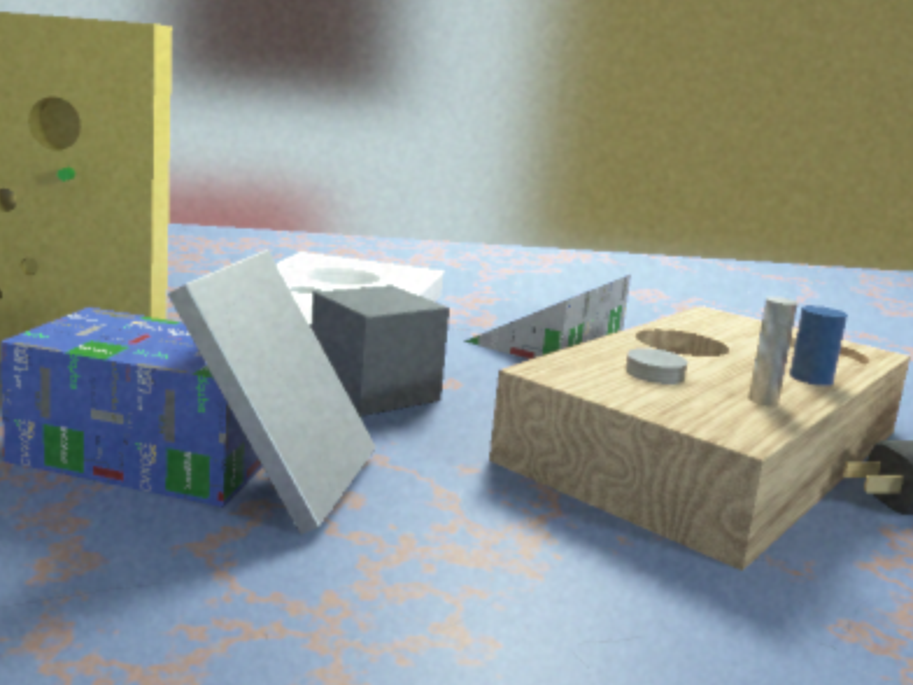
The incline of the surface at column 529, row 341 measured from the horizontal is 90°.
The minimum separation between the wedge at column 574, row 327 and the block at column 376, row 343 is 8 cm.
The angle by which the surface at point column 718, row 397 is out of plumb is 90°.
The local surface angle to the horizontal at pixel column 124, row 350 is 1°.
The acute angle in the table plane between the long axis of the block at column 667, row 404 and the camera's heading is 38°.
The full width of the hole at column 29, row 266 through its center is 1 cm.
